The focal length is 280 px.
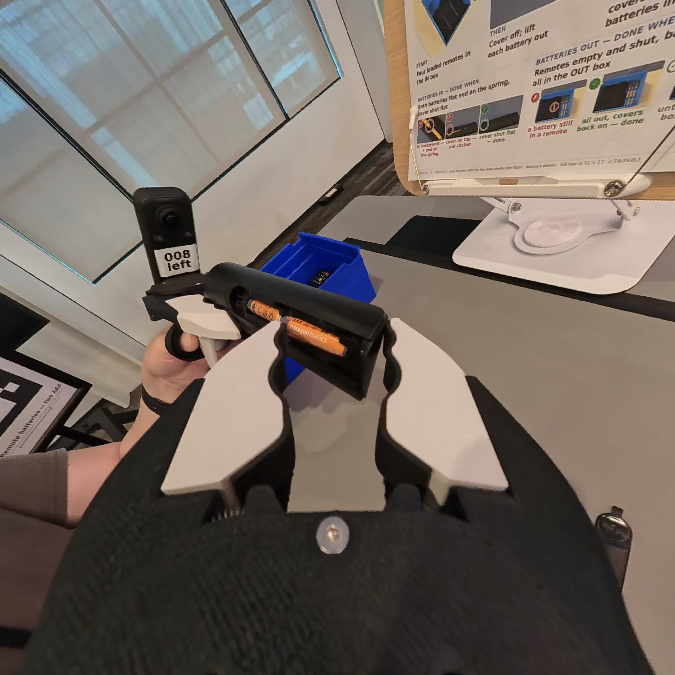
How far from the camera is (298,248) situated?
23.44 inches

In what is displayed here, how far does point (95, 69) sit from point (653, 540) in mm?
3247

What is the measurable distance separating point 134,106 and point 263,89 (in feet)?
3.460

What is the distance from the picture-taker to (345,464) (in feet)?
1.130

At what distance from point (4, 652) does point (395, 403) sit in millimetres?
450

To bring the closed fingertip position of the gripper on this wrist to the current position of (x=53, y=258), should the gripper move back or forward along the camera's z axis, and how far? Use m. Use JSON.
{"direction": "forward", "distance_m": 1.963}

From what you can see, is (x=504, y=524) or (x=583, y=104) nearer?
(x=504, y=524)

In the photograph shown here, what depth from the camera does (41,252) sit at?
6.752 ft

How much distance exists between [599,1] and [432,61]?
145 mm

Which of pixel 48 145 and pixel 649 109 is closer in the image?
pixel 649 109

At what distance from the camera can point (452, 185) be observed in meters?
0.332

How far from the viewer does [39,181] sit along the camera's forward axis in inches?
78.02

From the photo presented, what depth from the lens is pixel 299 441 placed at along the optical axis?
15.67 inches

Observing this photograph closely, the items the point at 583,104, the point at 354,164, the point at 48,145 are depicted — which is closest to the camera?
the point at 583,104

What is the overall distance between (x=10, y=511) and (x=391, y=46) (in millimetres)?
697

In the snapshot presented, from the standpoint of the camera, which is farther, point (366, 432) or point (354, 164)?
point (354, 164)

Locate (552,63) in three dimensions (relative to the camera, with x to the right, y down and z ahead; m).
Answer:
(0.174, -0.222, 0.230)

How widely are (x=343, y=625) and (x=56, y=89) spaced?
312.3 centimetres

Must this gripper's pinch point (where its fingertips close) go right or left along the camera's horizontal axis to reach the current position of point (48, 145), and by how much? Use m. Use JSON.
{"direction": "left", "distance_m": 1.985}

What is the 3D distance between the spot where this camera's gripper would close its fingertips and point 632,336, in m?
0.320

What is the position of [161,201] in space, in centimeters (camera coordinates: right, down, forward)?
(-15.2, -11.8, 24.4)

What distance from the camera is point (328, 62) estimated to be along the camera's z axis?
8.823 ft

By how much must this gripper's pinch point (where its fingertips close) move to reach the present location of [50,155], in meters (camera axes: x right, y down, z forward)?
(-1.992, -1.259, 1.821)

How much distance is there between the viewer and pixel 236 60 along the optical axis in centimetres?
233.9

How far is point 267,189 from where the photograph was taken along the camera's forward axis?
9.049 feet

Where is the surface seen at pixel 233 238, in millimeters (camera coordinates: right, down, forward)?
(-1009, -961, 2740)

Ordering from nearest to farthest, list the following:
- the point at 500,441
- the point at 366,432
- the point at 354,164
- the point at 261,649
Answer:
the point at 261,649 < the point at 500,441 < the point at 366,432 < the point at 354,164
